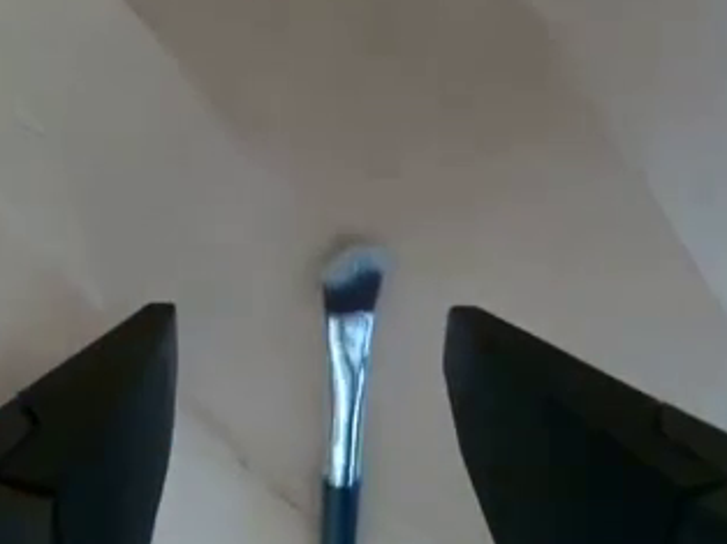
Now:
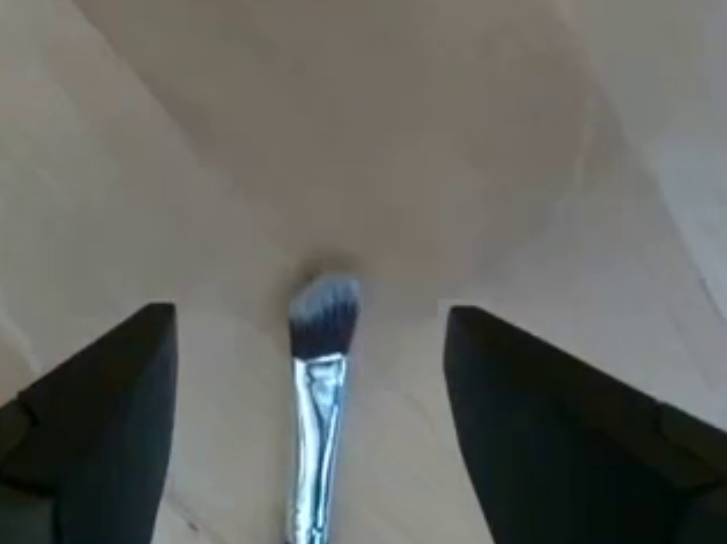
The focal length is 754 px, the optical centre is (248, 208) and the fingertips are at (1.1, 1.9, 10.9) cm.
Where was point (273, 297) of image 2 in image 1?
[307, 262]
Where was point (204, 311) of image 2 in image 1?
[249, 274]
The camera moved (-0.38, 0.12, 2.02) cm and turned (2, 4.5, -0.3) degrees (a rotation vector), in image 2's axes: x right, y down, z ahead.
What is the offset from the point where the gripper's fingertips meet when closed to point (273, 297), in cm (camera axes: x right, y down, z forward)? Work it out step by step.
Match in image 1: (307, 262)
Lens distortion: small
Without the rotation = (307, 262) rotated by (-2, -4.5, 0.3) degrees = (247, 288)
Shift in x = 247 − 273 = -26 px
Pixels from centre = 247 − 248 = -1 px
Depth = (focal length × move right − pixels from centre × move ahead) / shift = (754 × (-0.38) − (-1) × 2.02) / (-26) = (-286.52 − (-2.02)) / (-26) = -284.5 / (-26) = 10.9 cm
Right of the camera = (x − centre x) × depth / focal length = (273 − 248) × 10.9 / 754 = 0.4 cm
Down from the camera = (y − centre y) × depth / focal length = (297 − 208) × 10.9 / 754 = 1.3 cm
From the fingertips = (right, down, depth) − fingertips = (0.4, 1.3, 10.9) − (1.1, 1.9, 10.9) = (-0.7, -0.6, 0.0) cm
If I closed now, would that point be between the fingertips? yes
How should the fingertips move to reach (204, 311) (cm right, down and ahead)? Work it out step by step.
Match in image 1: (249, 274)
Lens distortion: small
Without the rotation = (249, 274) rotated by (-2, -4.5, 0.3) degrees = (189, 301)
Shift in x = 189 − 204 = -15 px
Pixels from centre = 189 − 248 = -59 px
Depth = (focal length × move right − pixels from centre × move ahead) / shift = (754 × (-0.38) − (-59) × 2.02) / (-15) = (-286.52 − (-119.18)) / (-15) = -167.34 / (-15) = 11.2 cm
Right of the camera = (x − centre x) × depth / focal length = (204 − 248) × 11.2 / 754 = -0.7 cm
Down from the camera = (y − centre y) × depth / focal length = (311 − 208) × 11.2 / 754 = 1.5 cm
From the fingertips = (right, down, depth) − fingertips = (-0.7, 1.5, 11.2) − (1.1, 1.9, 10.9) = (-1.8, -0.4, 0.3) cm
If I closed now, would that point be between the fingertips? yes
